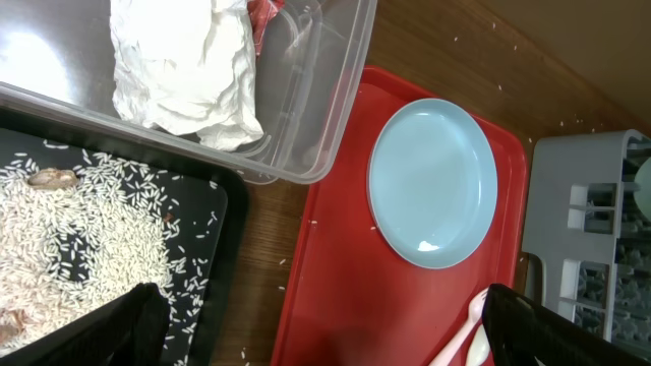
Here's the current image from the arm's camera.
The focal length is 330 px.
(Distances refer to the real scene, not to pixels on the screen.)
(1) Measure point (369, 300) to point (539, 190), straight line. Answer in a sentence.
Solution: Point (369, 300) and point (539, 190) sit about 29.4 centimetres from each other.
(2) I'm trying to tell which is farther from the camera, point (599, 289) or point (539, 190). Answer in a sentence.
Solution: Of the two, point (599, 289) and point (539, 190), the farther is point (539, 190).
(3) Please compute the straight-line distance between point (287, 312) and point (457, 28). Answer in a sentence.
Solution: Taking depth into account, point (287, 312) and point (457, 28) are 38.4 centimetres apart.
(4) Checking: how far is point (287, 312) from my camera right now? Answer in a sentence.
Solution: The distance from the camera to point (287, 312) is 30.0 centimetres.
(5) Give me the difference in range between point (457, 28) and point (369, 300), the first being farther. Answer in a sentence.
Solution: Compared with point (369, 300), point (457, 28) is farther from the lens by 7.0 centimetres.
